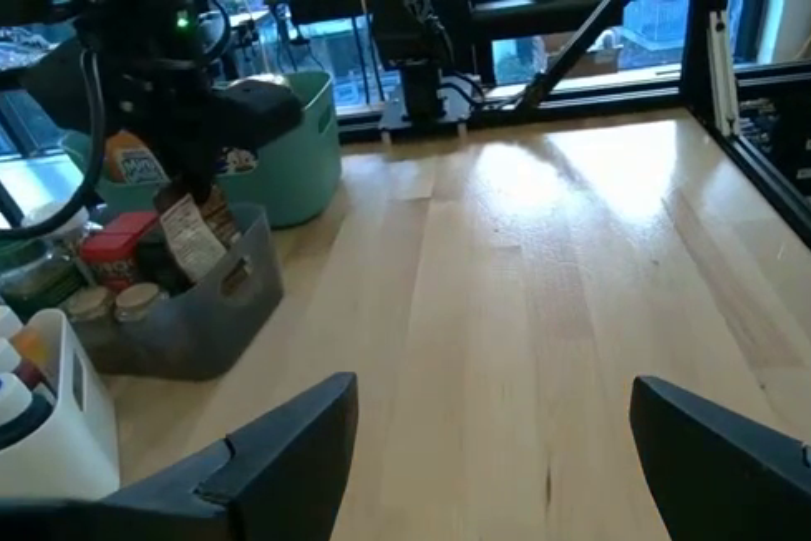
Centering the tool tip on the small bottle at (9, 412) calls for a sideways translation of 0.238 m left.
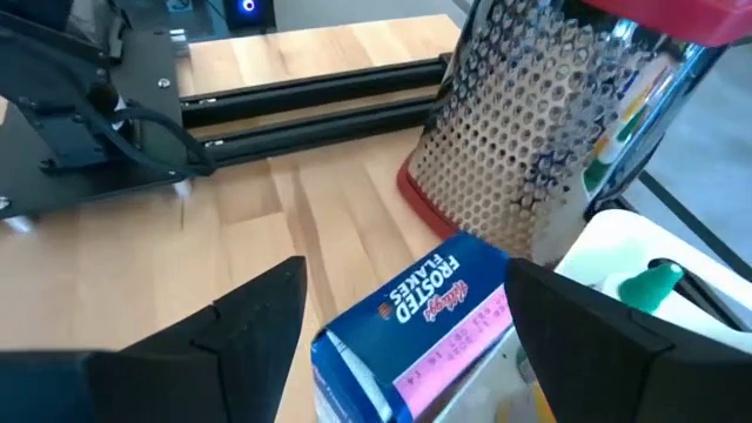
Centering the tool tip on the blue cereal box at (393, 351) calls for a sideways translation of 0.005 m left.
